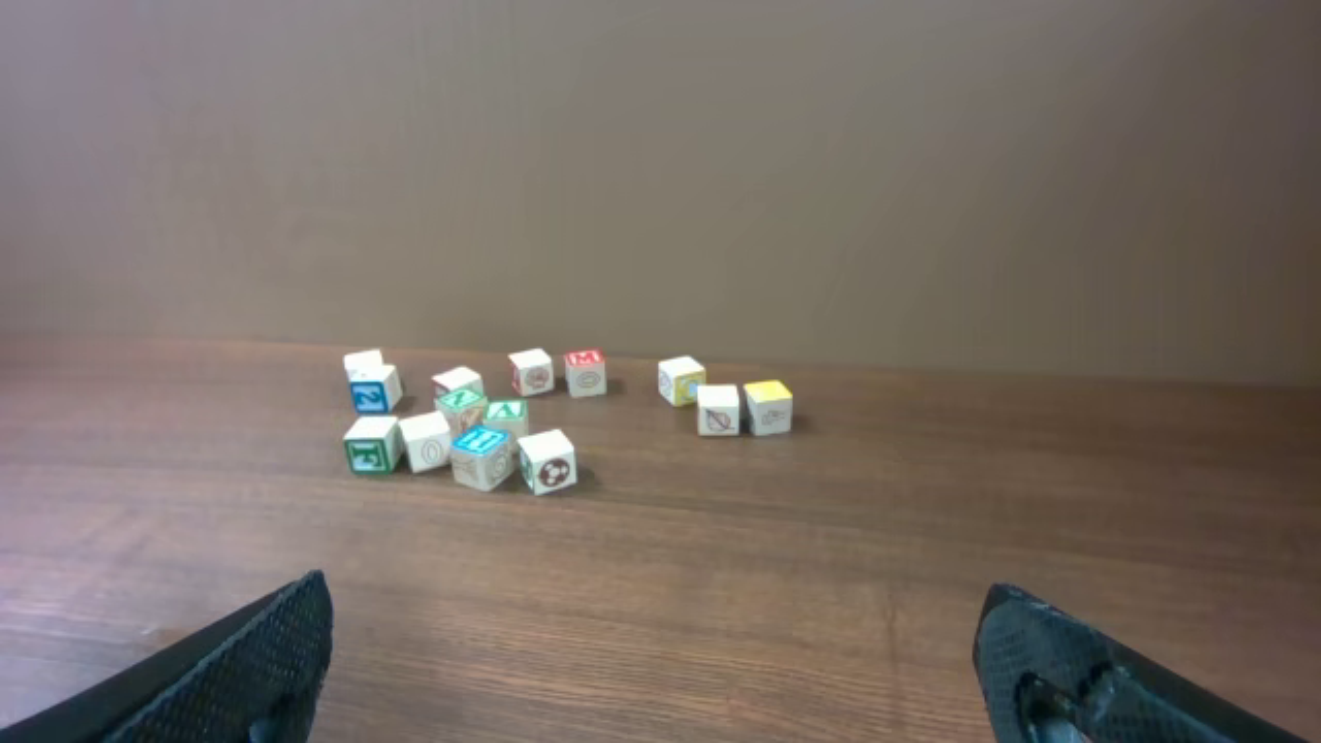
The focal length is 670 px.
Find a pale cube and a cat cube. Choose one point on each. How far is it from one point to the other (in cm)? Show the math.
Pale cube: at (424, 430), depth: about 46.7 cm
Cat cube: at (484, 450), depth: about 44.3 cm
Offset in the image plane: about 4.9 cm
Depth offset = 46.7 - 44.3 = 2.4 cm
Straight-line distance = sqrt(offset in the image plane^2 + depth offset^2) = sqrt(4.9^2 + 2.4^2) = 5.5 cm
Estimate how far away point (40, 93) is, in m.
0.63
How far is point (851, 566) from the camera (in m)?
0.38
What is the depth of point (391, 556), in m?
0.39
